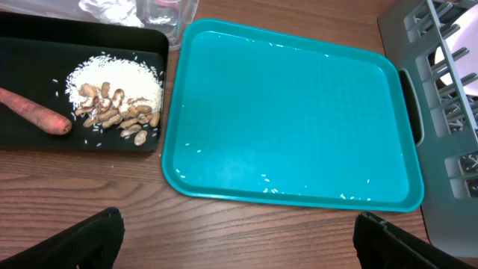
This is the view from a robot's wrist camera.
the teal tray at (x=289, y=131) side relative to gripper (left/right) = right
forward reach from the gripper tips to the teal tray (mm) = 284
